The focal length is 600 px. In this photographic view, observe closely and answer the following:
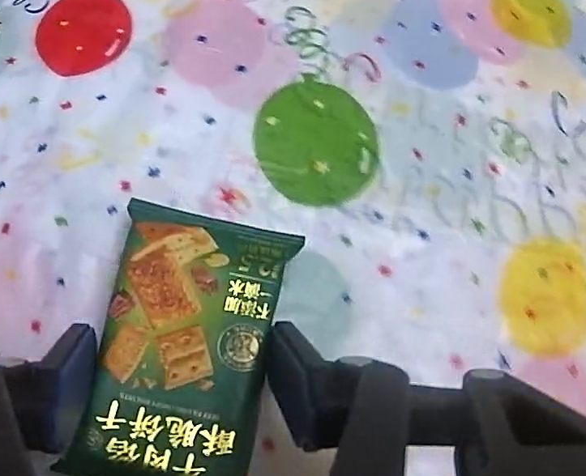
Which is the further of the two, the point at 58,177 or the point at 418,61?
the point at 418,61

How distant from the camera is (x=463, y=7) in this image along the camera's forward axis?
0.258m

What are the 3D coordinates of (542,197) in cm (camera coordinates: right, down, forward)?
(9.7, -1.4, 22.0)

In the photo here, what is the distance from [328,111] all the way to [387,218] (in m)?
0.048

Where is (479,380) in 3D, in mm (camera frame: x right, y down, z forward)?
(31, 23, 94)

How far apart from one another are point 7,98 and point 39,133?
0.075ft

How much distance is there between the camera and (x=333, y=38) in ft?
0.786

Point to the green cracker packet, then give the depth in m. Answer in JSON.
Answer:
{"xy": [190, 357], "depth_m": 0.143}

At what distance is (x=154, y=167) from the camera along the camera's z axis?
20.4 cm

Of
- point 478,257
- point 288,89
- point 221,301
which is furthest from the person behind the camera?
point 288,89

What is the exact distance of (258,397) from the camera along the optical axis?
143 mm

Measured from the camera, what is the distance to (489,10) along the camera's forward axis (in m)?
0.261

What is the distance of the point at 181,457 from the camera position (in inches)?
5.25

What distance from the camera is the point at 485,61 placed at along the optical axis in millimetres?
245

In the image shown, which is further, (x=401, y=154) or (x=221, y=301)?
(x=401, y=154)

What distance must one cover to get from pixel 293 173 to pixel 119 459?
0.377 feet

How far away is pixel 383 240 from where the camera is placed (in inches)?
7.97

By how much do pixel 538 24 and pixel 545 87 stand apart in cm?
4.0
